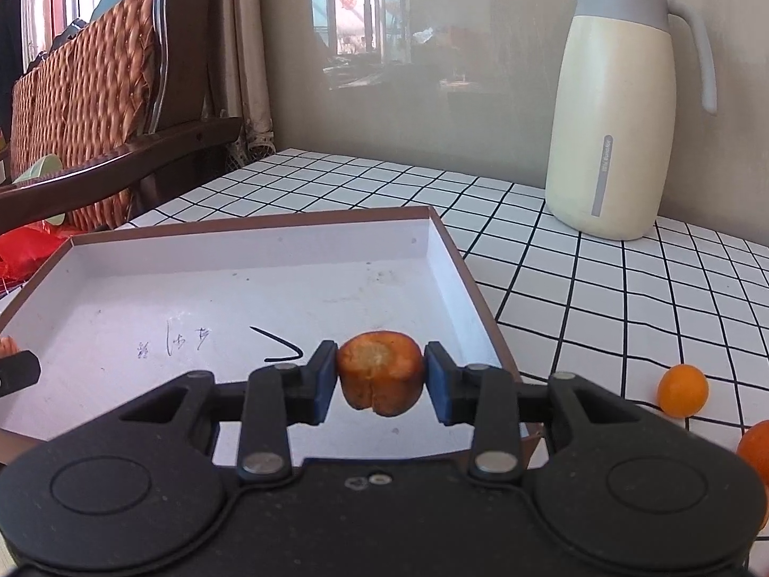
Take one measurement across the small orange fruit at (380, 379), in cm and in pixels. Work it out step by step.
Real size ~ 2.8 cm
Opposite edges: (378, 331), (383, 416)
Size in the image = sqrt((383 - 378)**2 + (416 - 331)**2) = 85 px
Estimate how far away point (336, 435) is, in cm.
18.4
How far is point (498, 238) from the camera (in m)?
0.361
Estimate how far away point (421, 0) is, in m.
0.460
